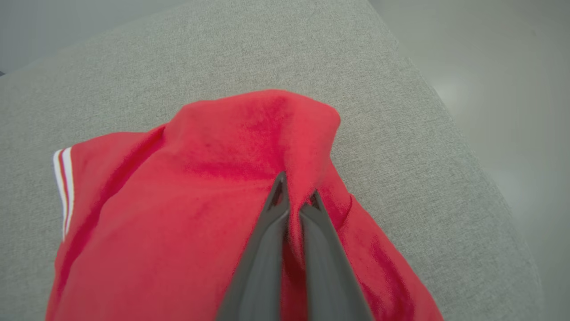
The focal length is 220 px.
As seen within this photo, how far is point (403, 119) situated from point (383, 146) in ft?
0.087

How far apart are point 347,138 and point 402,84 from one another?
0.209 ft

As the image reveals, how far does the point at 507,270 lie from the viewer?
4.82 inches

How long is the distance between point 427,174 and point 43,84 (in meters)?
0.328

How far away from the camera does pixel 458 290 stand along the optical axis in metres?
0.121

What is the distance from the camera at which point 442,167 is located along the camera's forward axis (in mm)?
144

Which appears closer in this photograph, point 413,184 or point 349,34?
point 413,184

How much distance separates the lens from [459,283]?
0.401ft

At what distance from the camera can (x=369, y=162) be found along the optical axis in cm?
14.9

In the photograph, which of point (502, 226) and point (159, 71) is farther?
point (159, 71)

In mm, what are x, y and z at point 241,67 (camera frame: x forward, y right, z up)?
(180, -37, 75)

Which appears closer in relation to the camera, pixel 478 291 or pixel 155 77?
pixel 478 291

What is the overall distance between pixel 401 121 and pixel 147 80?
0.203 metres

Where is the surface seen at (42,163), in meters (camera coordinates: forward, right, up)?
(0.159, -0.186, -0.004)

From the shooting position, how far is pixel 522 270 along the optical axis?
0.122 meters

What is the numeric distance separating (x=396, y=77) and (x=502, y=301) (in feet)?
0.516

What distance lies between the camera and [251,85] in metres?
0.173

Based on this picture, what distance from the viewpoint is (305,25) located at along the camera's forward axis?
196 mm

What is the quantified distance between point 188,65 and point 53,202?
143 millimetres

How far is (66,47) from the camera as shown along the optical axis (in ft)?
0.676

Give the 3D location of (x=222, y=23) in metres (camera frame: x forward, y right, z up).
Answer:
(0.201, -0.059, 0.125)
